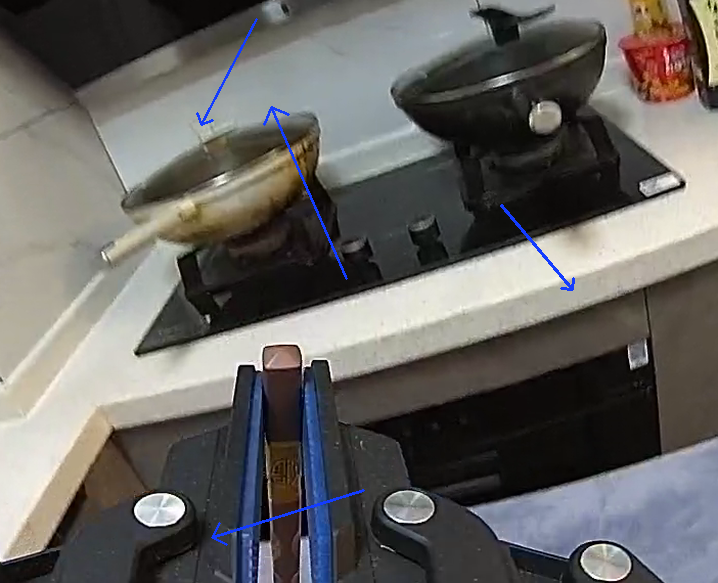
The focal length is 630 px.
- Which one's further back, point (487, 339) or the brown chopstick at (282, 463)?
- Point (487, 339)
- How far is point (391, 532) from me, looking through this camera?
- ~79 mm
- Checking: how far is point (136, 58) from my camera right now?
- ~1045 mm
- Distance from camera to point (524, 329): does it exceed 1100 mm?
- No
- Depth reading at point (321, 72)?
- ~1116 mm
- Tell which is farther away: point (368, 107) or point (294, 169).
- Point (368, 107)
